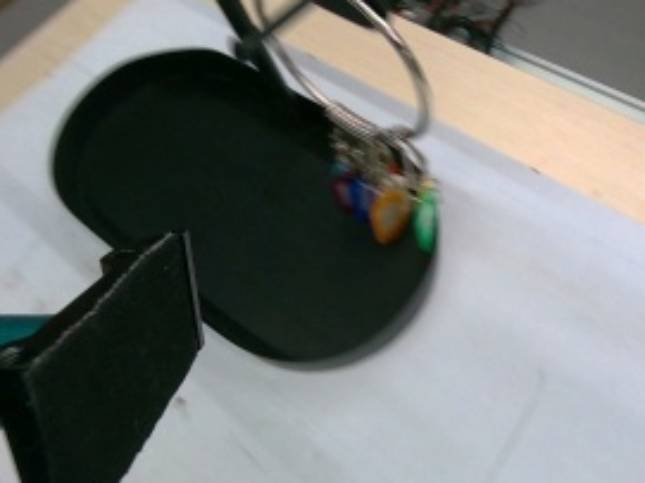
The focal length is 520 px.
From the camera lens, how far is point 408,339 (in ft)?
0.985

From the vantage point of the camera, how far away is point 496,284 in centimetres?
29.9

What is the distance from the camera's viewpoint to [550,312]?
28.4cm

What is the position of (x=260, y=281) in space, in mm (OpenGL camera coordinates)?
(-38, -26, -337)

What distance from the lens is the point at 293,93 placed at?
0.347 m

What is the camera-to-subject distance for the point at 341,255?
32.7cm

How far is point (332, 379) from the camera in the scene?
0.992 ft

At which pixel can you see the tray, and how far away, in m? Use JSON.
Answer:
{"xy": [124, 98], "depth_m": 0.426}

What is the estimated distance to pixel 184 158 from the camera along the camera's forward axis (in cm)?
39.5

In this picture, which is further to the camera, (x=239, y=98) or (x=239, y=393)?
(x=239, y=98)

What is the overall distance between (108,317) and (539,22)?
1373mm

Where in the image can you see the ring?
(360,55)

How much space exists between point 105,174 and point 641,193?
379 mm

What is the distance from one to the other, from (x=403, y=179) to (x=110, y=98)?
0.263 m

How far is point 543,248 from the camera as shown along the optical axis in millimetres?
300

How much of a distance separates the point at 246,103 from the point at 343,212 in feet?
0.416

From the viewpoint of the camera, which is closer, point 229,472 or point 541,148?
point 229,472

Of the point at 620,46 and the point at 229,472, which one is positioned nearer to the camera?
the point at 229,472

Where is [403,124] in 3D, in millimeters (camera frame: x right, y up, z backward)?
(58, 82, -359)
